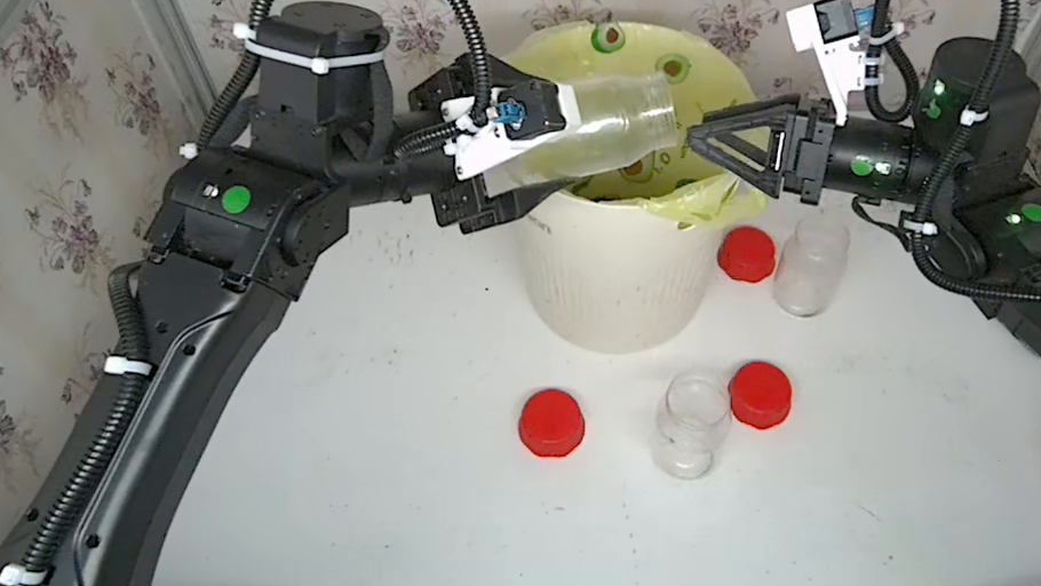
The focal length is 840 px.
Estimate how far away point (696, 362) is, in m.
0.97
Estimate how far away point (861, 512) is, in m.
0.87
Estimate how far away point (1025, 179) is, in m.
0.58
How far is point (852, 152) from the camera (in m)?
0.60
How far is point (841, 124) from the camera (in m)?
0.60
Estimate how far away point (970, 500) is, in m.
0.89
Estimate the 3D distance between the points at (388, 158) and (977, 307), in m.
0.40
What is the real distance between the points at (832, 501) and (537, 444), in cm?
31.4
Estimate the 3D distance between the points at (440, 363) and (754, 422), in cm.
36.2
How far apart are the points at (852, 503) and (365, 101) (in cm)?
66.8
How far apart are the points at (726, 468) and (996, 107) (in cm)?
52.6
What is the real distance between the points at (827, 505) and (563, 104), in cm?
57.7
